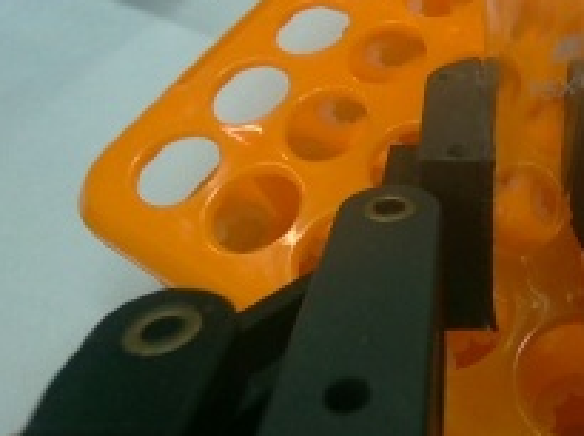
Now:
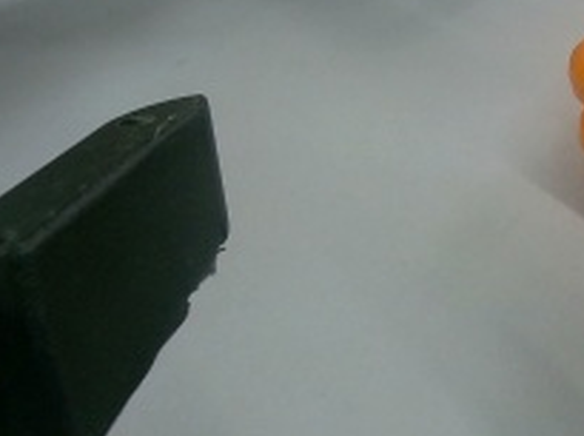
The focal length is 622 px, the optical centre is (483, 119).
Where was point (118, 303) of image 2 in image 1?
on the gripper
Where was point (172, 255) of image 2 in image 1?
on the gripper
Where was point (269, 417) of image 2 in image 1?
out of view
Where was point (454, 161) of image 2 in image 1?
[19, 319]
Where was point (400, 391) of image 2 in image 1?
out of view
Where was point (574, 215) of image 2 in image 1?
hidden
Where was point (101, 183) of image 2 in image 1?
on the gripper
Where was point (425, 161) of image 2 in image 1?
out of view
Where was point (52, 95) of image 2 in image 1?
out of view
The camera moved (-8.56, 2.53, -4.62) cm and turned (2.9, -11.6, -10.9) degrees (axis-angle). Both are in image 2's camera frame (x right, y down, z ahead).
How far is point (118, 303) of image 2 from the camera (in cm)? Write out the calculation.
In image 1: it moves with the camera, so can't triangulate
Estimated depth: about 6.6 cm
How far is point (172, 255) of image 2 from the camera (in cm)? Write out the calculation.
In image 1: it moves with the camera, so can't triangulate
Estimated depth: about 7.5 cm
